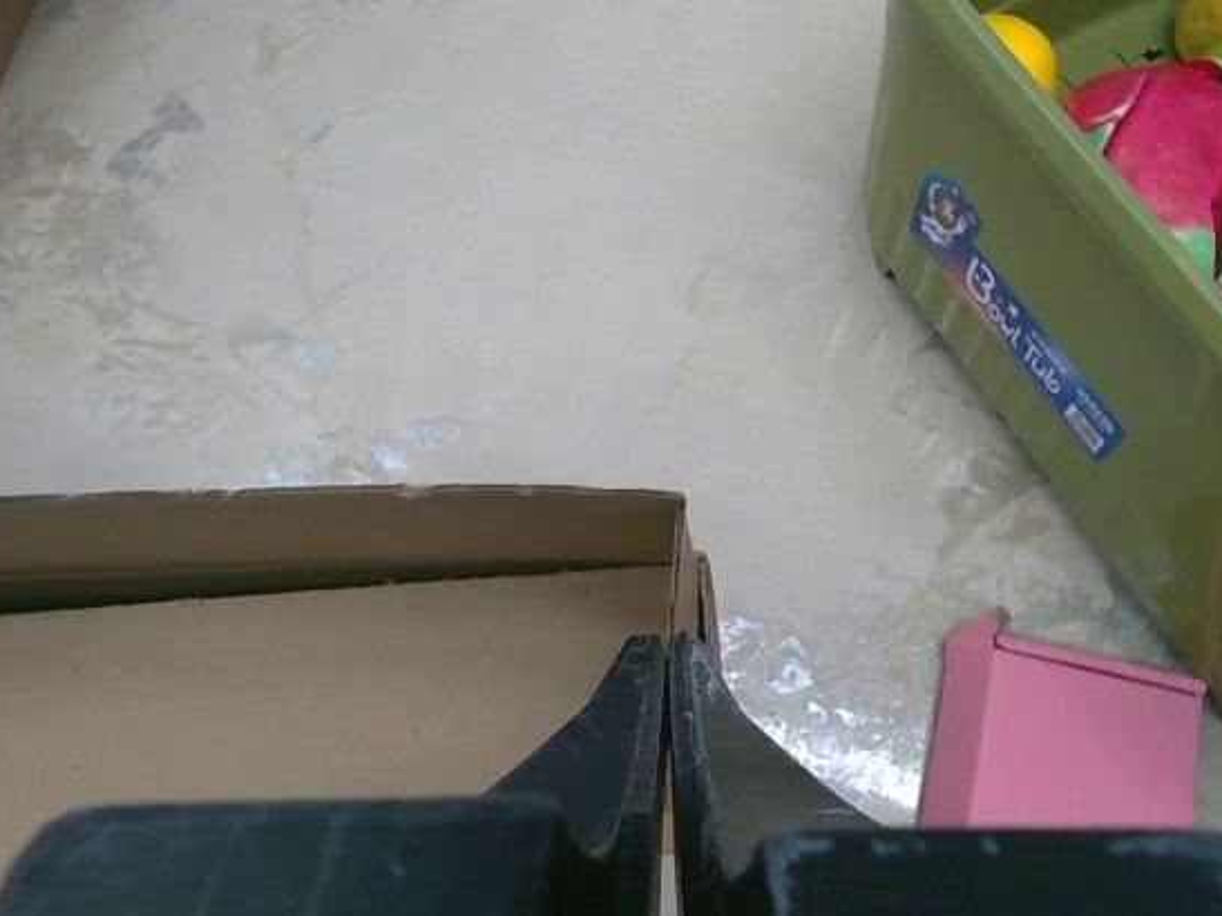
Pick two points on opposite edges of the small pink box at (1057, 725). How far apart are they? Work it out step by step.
True size: about 9.4 cm
Edge pixels: (936, 717), (1197, 736)
Size in pixels = sqrt((1197 - 936)^2 + (736 - 717)^2) = 262 px
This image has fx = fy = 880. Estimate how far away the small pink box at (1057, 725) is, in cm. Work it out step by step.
Distance from the camera = focal length * true size / size in pixels = 880 * 9.4 / 262 = 31.6 cm
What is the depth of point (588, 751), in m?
0.093
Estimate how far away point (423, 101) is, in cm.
46.2
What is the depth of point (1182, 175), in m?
0.295
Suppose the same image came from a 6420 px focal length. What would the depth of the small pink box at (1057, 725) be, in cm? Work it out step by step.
Distance from the camera = focal length * true size / size in pixels = 6420 * 9.4 / 262 = 230.3 cm
